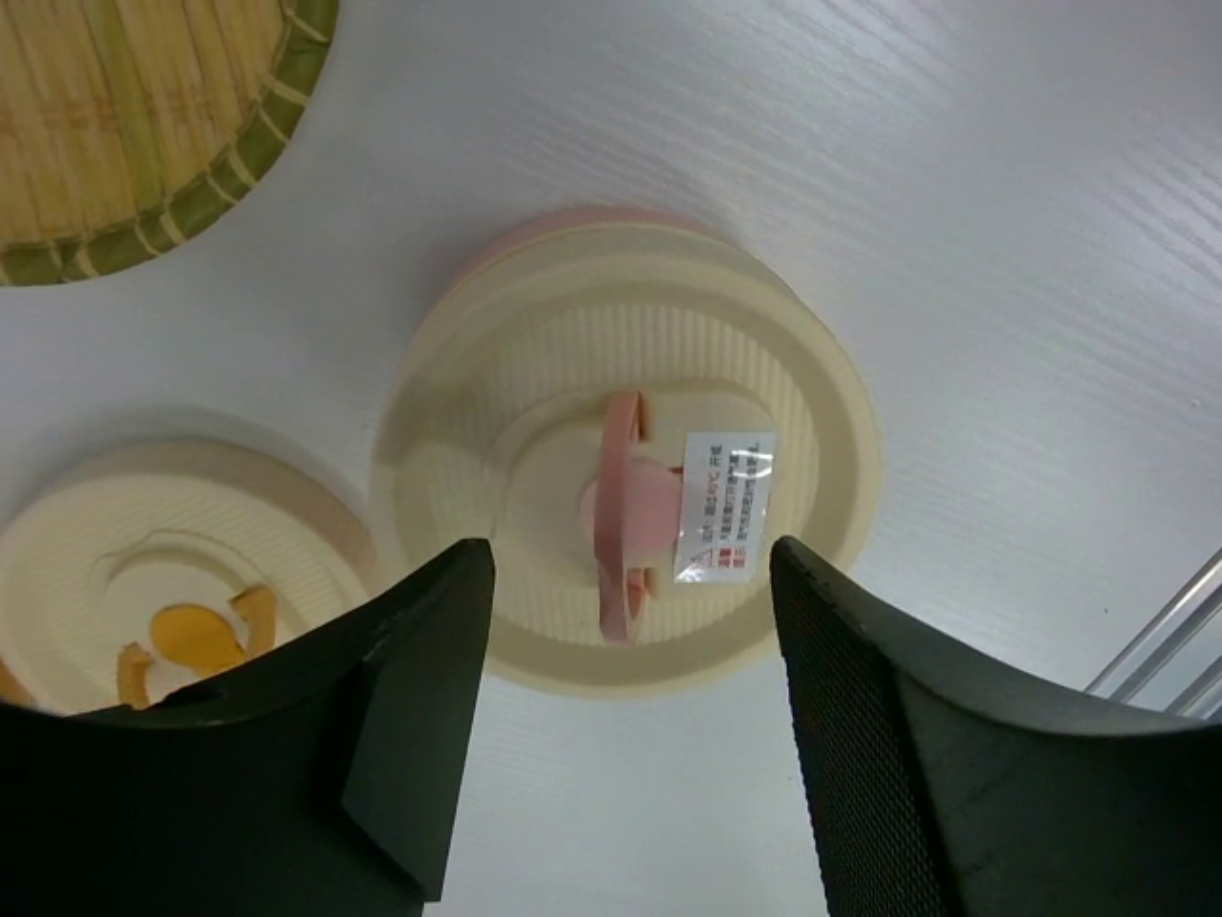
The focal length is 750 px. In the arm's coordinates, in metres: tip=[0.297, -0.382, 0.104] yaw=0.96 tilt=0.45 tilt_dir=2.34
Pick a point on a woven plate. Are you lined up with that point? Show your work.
Woven plate: at (146, 109)
Where the gripper would land: (625, 555)
Gap right in the image ≈ -0.104 m
Gap up in the image ≈ 0.084 m
Image right, in the arm's axes = (cos(yaw), sin(yaw)) = (cos(0.96), sin(0.96)) = (0.574, 0.819)
Image up, in the arm's axes = (-sin(yaw), cos(yaw)) = (-0.819, 0.574)
Move = gap right × image right + gap up × image up = -0.104 × (0.574, 0.819) + 0.084 × (-0.819, 0.574) = (-0.128, -0.037) m
Goal = tip + move = (0.297, -0.382) + (-0.128, -0.037) = (0.169, -0.419) m
Distance to move = √((-0.128)² + (-0.037)²) = 0.133 m
Lined up (within 0.02 m)? 0.133 ≥ 0.02, so no
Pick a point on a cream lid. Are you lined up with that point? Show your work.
Cream lid: at (155, 526)
Where the gripper would land: (625, 555)
Gap right in the image ≈ -0.133 m
Gap up in the image ≈ -0.027 m (measured in the arm's xy plane; from this camera angle, the point appears above the landing spot)
Image right, in the arm's axes = (cos(yaw), sin(yaw)) = (cos(0.96), sin(0.96)) = (0.574, 0.819)
Image up, in the arm's axes = (-sin(yaw), cos(yaw)) = (-0.819, 0.574)
Move = gap right × image right + gap up × image up = -0.133 × (0.574, 0.819) + (-0.027) × (-0.819, 0.574) = (-0.054, -0.124) m
Goal = tip + move = (0.297, -0.382) + (-0.054, -0.124) = (0.243, -0.506) m
Distance to move = √((-0.054)² + (-0.124)²) = 0.135 m
Lined up (within 0.02 m)? 0.135 ≥ 0.02, so no
